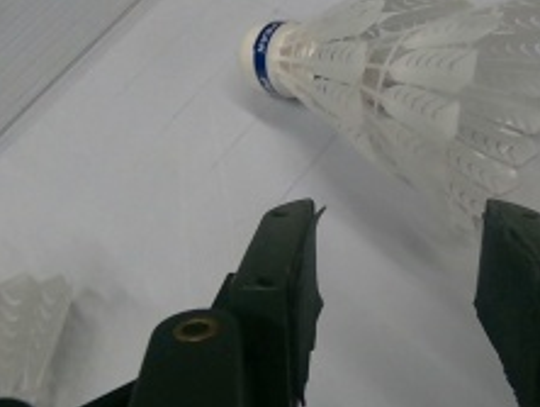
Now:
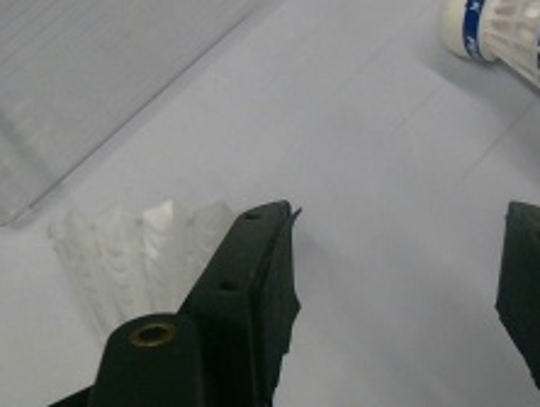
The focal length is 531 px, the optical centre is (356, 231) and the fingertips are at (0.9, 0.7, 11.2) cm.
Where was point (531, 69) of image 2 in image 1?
[322, 105]
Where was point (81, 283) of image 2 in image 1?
out of view
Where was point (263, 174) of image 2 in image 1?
[82, 229]
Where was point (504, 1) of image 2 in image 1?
[289, 40]
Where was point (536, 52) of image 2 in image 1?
[322, 89]
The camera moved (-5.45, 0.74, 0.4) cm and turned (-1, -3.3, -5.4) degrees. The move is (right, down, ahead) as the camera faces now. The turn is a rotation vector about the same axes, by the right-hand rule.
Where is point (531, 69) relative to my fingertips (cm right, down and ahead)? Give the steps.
Match in image 1: (322, 105)
Lens distortion: small
With the camera's turn undone = (322, 105) rotated by (1, 3.3, 5.4) degrees = (365, 94)
Parallax in x = 365 - 531 = -166 px
Pixels from centre = 365 - 356 = 9 px
Depth = (focal length * move right - pixels from centre * move ahead) / parallax = (531 * (-5.45) - 9 * 0.4) / (-166) = (-2893.95 - 3.6) / (-166) = -2897.55 / (-166) = 17.5 cm
Right of the camera = (x - centre x) * depth / focal length = (531 - 356) * 17.5 / 531 = 5.8 cm
Down from the camera = (y - centre y) * depth / focal length = (69 - 231) * 17.5 / 531 = -5.3 cm
Offset = (right, down, depth) - fingertips = (5.8, -5.3, 17.5) - (0.9, 0.7, 11.2) = (4.9, -6.0, 6.3) cm
Between the fingers? no
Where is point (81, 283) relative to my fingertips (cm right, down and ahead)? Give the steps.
Match in image 1: out of view, so can't triangulate
Estimated depth: about 13.4 cm
Right of the camera = (x - centre x) * depth / focal length = (81 - 356) * 13.4 / 531 = -6.9 cm
Down from the camera = (y - centre y) * depth / focal length = (283 - 231) * 13.4 / 531 = 1.3 cm
Offset = (right, down, depth) - fingertips = (-6.9, 1.3, 13.4) - (0.9, 0.7, 11.2) = (-7.8, 0.6, 2.2) cm
Between the fingers? no
